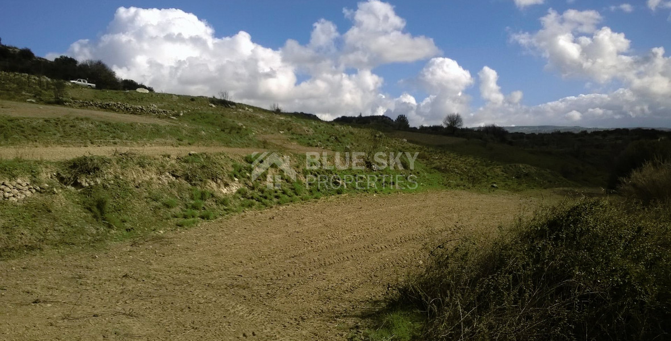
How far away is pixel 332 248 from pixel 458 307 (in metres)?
5.02

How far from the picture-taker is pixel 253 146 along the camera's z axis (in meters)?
18.8

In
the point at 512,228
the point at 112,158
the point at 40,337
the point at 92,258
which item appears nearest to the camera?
the point at 40,337

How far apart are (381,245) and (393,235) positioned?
39.0 inches

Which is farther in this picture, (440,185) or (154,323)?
(440,185)

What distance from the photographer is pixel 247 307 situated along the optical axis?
21.9 feet

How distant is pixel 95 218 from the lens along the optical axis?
9.42m

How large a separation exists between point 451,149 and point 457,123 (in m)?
31.0

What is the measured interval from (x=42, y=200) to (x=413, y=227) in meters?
9.95

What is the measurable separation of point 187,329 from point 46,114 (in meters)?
15.3

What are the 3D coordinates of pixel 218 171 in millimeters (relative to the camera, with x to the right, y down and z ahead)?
(-4161, 50, 13461)

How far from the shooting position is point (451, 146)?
3559 cm

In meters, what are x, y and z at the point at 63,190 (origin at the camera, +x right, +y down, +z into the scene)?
(-6.97, 0.50, 9.73)

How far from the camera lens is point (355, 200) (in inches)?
603

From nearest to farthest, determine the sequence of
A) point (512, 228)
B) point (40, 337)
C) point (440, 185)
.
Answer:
point (40, 337) < point (512, 228) < point (440, 185)

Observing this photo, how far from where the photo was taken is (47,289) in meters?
6.64

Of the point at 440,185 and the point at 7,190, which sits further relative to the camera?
the point at 440,185

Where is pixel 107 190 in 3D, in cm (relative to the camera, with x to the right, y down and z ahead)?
(-622, 55, 1035)

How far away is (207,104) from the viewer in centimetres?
2786

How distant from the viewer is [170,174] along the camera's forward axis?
1220cm

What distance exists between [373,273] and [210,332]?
12.5ft

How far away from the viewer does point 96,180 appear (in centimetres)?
1044

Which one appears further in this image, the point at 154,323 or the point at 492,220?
the point at 492,220
